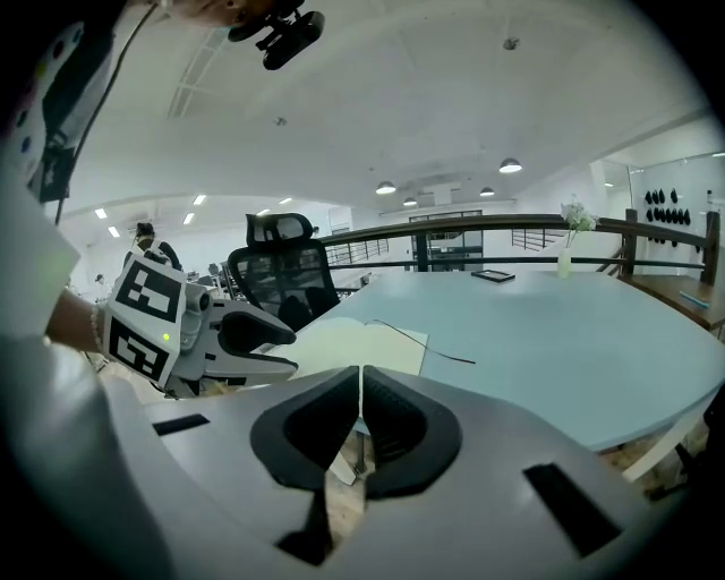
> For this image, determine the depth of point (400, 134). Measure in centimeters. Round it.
305cm.
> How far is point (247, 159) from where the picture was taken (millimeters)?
2220mm.
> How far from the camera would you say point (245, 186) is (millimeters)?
2594mm.
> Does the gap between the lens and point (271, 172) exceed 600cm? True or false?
False.
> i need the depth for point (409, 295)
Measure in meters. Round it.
0.59m.
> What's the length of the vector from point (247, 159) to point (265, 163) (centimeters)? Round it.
37cm.
